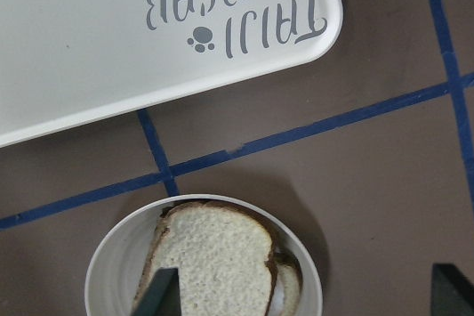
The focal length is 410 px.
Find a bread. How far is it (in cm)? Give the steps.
Location: (220, 247)
Edge pixels: (148, 256), (272, 290)
Size in the image = sqrt((272 - 148)**2 + (290 - 256)**2) = 129 px
Physical size ~ 10.7 cm
Depth = focal length * physical size / size in the image = 410 * 10.7 / 129 = 34.0 cm
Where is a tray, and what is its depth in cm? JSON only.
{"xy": [123, 12], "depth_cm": 31.5}
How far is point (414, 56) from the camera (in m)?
0.320
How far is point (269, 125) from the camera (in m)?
0.335
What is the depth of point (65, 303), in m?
0.377
